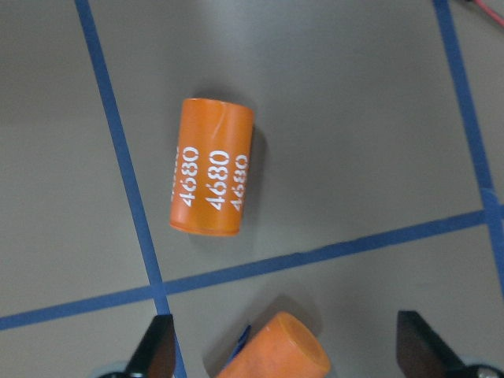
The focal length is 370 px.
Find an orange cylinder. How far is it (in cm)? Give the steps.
Position in the image: (213, 159)
Opposite edges: (203, 234), (219, 101)
Span in pixels = √((219 − 203)² + (234 − 101)²) = 134 px
Actual span ≈ 8.1 cm
Depth = focal length × actual span / span in pixels = 370 × 8.1 / 134 = 22.4 cm
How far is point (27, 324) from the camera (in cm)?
28.1
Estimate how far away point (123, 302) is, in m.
0.274
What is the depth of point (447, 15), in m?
0.242
